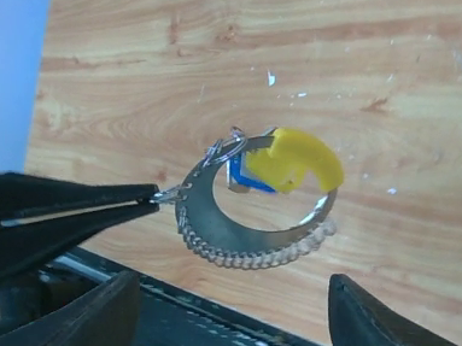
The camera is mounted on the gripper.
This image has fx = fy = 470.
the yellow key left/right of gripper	right
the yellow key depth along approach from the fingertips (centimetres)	10
